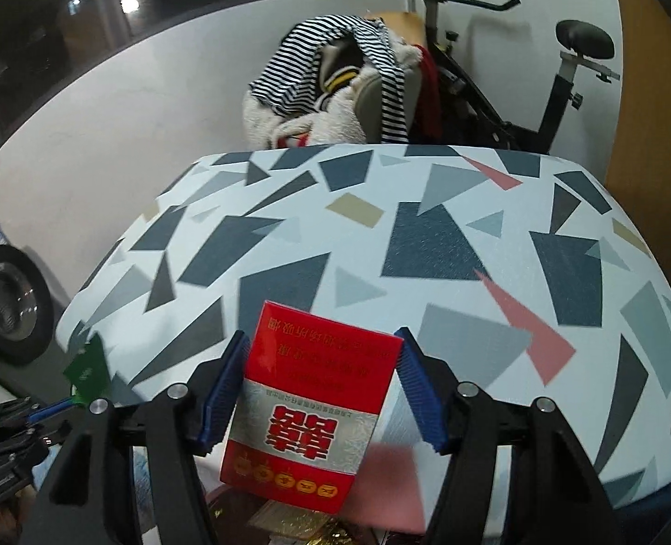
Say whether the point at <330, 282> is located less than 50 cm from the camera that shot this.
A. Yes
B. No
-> A. Yes
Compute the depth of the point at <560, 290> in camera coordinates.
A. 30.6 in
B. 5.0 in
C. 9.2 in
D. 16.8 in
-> C. 9.2 in
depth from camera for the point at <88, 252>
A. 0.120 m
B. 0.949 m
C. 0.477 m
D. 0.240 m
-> B. 0.949 m
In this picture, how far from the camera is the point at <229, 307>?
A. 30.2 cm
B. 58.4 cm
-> A. 30.2 cm
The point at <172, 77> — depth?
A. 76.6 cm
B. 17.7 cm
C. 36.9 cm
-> A. 76.6 cm
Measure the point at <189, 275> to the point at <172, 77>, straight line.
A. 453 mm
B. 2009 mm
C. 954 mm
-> C. 954 mm
